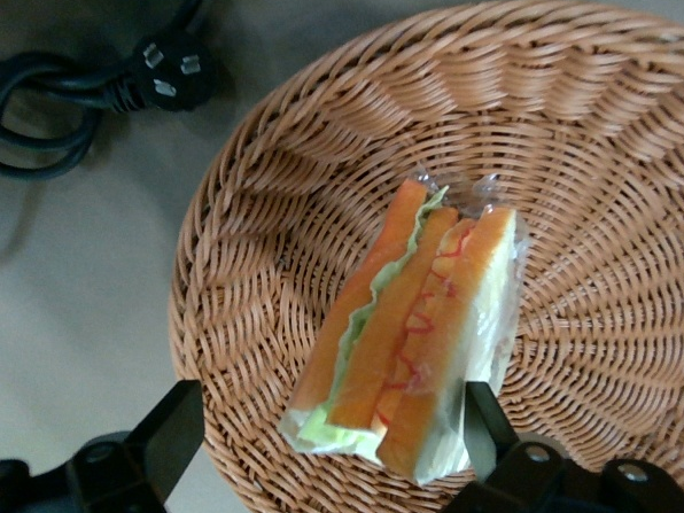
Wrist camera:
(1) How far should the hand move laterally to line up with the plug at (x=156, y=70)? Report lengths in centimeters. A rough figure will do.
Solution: Left by 8 centimeters
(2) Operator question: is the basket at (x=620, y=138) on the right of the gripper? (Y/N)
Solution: Y
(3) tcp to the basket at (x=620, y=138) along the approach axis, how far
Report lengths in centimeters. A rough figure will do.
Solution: About 5 centimeters
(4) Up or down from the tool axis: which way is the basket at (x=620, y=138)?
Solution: Up
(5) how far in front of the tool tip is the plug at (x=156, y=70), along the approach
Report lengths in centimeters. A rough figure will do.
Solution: About 6 centimeters
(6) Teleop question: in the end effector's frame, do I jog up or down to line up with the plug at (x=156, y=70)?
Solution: Up
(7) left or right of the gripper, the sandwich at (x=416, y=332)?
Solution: Right
